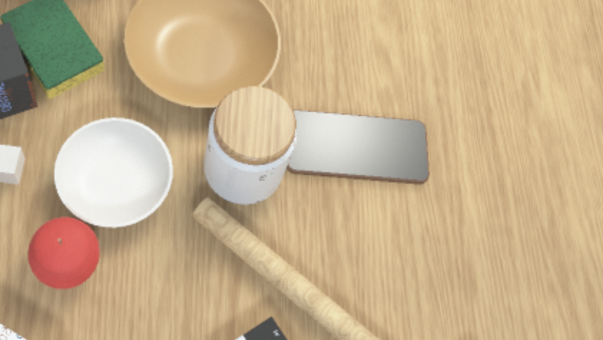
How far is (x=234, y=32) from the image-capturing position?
0.852 meters

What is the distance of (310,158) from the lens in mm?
804

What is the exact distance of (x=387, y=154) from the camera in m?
0.820

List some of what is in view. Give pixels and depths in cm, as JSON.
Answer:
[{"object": "jar", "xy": [249, 144], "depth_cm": 68.7}]

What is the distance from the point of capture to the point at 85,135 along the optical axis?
75.6 centimetres

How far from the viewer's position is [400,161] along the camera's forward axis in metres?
0.820

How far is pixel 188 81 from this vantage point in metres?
0.819

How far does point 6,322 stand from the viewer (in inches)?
27.41

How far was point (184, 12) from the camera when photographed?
848 mm
